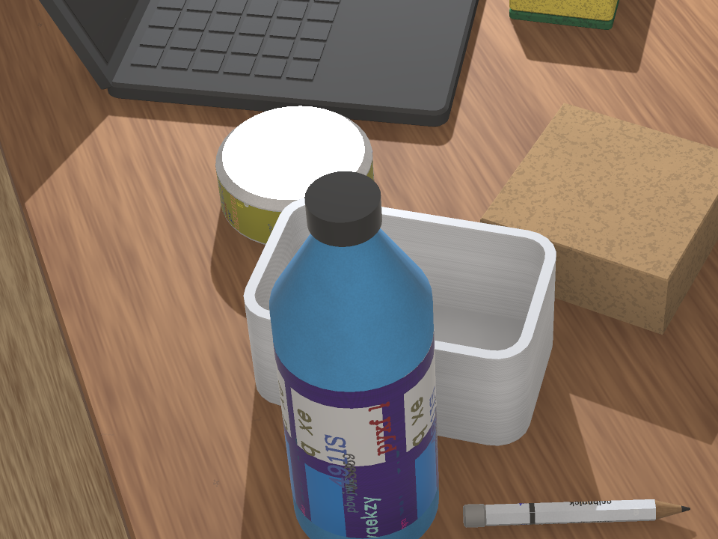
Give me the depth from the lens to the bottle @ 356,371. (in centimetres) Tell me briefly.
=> It's 71.3 cm away.
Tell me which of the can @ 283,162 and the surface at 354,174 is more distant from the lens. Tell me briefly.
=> I'd go with the can @ 283,162.
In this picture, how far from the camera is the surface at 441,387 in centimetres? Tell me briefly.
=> Depth: 82.5 cm.
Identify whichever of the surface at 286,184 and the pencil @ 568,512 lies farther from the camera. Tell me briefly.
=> Probably the surface at 286,184.
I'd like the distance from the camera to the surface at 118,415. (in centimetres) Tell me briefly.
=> I'd say 87.0 cm.
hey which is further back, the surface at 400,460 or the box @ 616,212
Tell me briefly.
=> The box @ 616,212 is further away.
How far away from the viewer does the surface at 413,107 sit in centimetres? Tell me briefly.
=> Its depth is about 100.9 cm.
